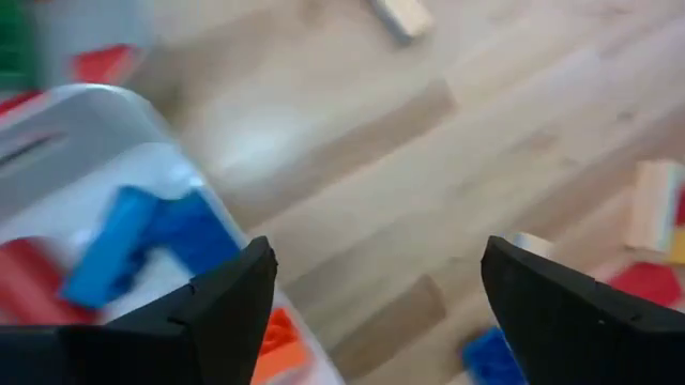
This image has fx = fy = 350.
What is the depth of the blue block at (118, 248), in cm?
18.9
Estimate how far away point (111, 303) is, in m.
0.206
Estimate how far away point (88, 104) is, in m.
0.147
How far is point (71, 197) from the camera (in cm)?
20.6
